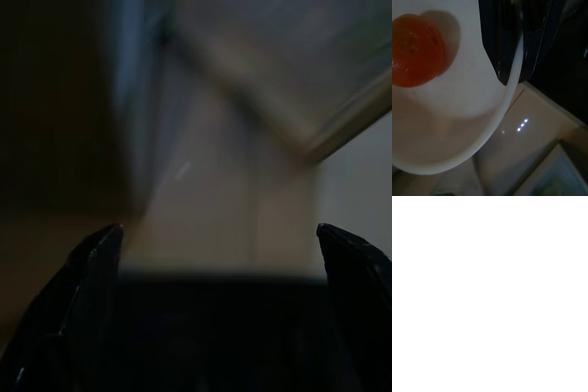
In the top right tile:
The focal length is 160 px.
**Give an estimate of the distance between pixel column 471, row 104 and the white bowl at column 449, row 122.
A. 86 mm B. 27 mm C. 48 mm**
B

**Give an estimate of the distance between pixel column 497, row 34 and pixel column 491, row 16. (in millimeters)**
7 mm

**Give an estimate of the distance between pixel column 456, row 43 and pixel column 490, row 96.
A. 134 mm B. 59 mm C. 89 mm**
B

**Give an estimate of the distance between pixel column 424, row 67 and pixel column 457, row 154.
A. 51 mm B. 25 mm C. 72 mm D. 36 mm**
C

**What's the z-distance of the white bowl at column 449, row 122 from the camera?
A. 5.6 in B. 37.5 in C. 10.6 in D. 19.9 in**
A

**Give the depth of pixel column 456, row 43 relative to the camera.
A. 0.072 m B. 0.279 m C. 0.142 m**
C

